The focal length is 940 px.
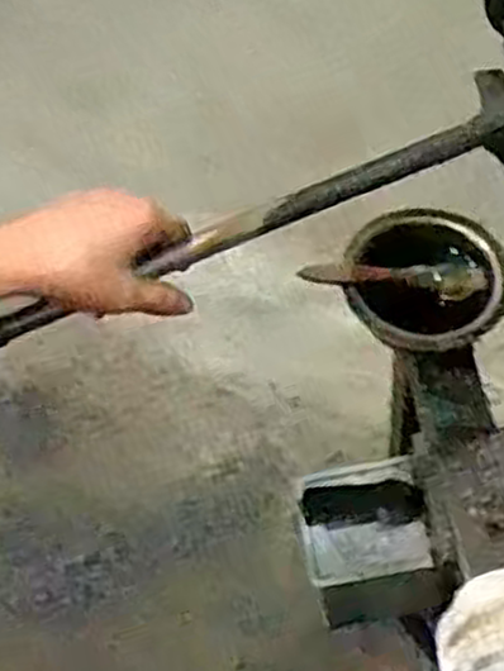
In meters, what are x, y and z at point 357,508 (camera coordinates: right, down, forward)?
(0.081, 0.128, 0.737)

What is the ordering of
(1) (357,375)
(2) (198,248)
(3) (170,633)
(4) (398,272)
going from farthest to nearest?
(1) (357,375)
(3) (170,633)
(4) (398,272)
(2) (198,248)

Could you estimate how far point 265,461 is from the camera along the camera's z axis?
154.2cm

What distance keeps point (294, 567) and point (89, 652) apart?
300 mm

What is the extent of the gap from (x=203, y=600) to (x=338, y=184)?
3.195 feet

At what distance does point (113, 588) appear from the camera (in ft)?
4.836

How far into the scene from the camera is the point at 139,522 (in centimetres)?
152.2

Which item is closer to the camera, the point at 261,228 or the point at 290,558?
the point at 261,228

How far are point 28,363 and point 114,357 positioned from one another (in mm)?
138

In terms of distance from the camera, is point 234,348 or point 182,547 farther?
point 234,348

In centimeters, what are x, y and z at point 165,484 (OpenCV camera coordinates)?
(-13.1, 22.6, 155.1)

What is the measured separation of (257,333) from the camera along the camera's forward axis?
1.662 metres

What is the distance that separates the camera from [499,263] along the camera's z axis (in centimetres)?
75.8

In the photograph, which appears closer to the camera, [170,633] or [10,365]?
[170,633]

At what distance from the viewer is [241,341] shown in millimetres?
1654

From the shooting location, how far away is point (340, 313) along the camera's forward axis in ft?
5.476

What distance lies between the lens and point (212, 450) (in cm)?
156.2

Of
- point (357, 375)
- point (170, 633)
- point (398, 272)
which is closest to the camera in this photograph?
point (398, 272)

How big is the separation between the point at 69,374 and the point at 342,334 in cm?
46.1

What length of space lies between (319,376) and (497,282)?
869mm

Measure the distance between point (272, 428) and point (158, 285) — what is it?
1018 mm

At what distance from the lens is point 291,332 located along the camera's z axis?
1.655 m

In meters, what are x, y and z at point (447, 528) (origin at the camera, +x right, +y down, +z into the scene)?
(0.145, 0.140, 0.712)
